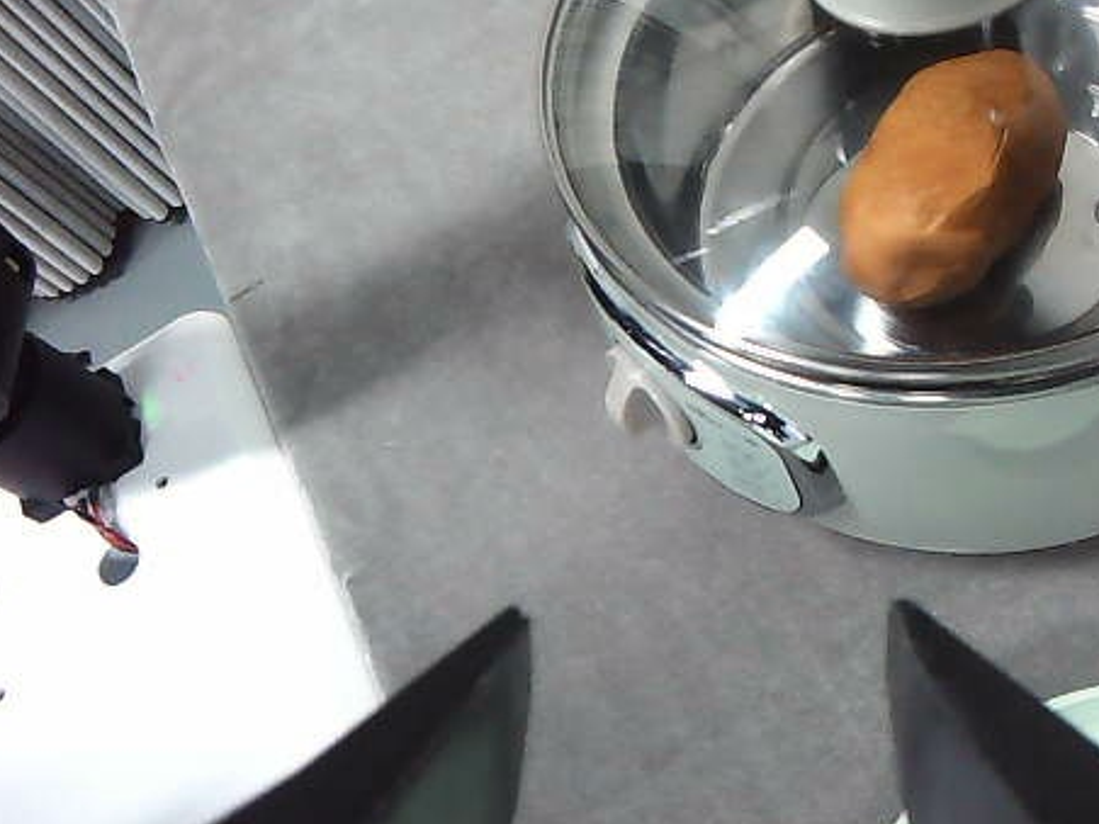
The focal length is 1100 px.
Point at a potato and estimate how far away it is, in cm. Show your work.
Pixel: (951, 181)
Endpoints: (879, 299), (1025, 57)
Size in pixels = √((1025 - 879)² + (299 - 57)²) = 283 px
Actual size ≈ 8.8 cm
Depth = focal length × actual size / size in pixels = 1100 × 8.8 / 283 = 34.2 cm
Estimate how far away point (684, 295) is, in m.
0.304
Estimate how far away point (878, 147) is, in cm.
34.5
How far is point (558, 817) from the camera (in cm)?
37.9
